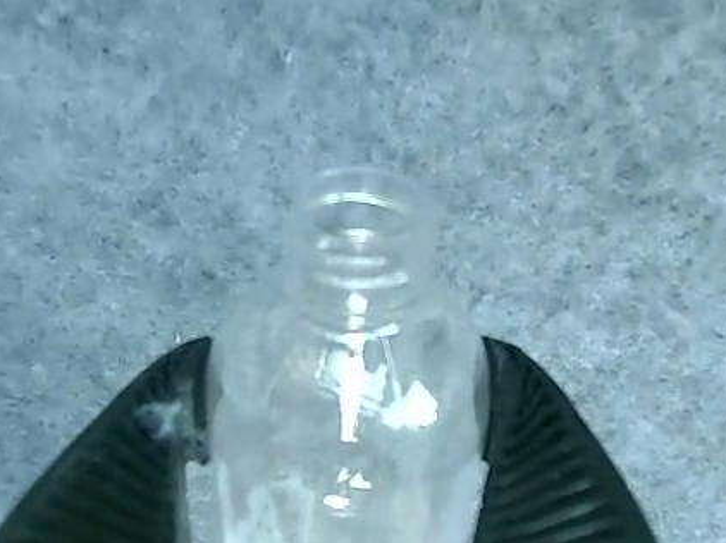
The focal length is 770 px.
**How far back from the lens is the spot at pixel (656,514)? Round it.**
The camera is 21 cm from the spot at pixel (656,514).

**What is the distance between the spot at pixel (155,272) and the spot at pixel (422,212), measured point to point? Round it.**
roughly 6 cm

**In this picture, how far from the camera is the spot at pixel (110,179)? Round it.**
Around 17 cm.

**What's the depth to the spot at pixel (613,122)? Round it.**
Somewhere near 16 cm.

